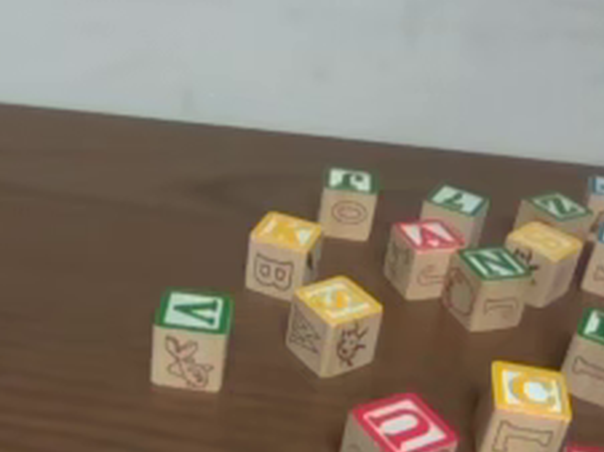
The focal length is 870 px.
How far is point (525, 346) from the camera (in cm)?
41.6
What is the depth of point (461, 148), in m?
0.616
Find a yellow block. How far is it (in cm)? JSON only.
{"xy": [530, 391], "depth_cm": 33.9}
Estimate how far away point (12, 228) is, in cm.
46.6
